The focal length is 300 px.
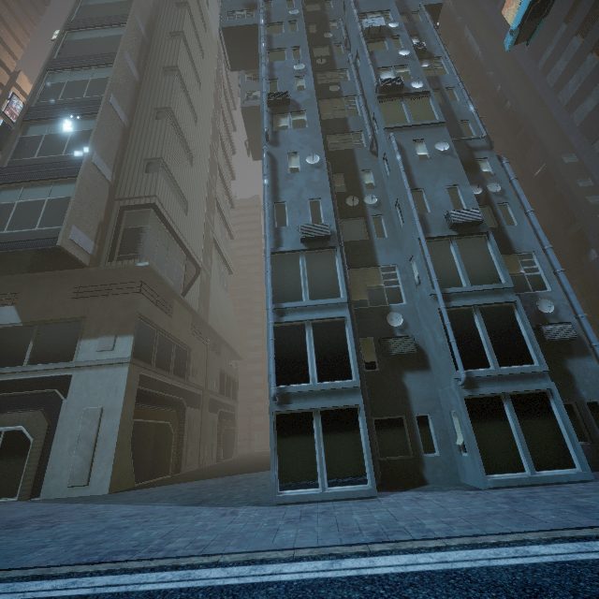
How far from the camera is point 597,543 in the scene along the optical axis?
14.9 feet

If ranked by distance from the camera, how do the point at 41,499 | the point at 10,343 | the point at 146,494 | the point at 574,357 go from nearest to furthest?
the point at 574,357
the point at 146,494
the point at 41,499
the point at 10,343

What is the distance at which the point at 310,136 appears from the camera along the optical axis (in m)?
14.8

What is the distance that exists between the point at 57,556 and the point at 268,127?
1632 cm

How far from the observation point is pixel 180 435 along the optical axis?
21422 millimetres

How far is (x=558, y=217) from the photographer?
87.6 ft

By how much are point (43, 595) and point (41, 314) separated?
17998 mm

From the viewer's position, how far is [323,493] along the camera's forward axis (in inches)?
336

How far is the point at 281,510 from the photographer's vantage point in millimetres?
7926

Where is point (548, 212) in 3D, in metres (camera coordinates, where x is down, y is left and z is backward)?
(-7.82, -22.54, -27.06)

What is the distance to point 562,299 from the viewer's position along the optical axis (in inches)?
478

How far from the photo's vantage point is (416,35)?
20.6 metres

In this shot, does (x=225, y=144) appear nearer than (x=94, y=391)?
No

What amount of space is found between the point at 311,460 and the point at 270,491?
10.2ft

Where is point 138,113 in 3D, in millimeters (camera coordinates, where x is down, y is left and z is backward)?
(-15576, 13457, -25109)

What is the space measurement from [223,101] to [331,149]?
38939 mm

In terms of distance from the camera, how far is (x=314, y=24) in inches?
867

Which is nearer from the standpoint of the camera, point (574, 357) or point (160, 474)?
point (574, 357)

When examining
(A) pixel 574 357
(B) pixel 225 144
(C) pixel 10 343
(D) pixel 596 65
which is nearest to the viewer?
(A) pixel 574 357

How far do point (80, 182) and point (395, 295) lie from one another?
1935 cm

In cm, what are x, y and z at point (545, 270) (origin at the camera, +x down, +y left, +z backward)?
(-121, -1043, -1272)

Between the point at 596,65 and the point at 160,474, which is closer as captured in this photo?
the point at 160,474

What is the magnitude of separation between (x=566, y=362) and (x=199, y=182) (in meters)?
31.9
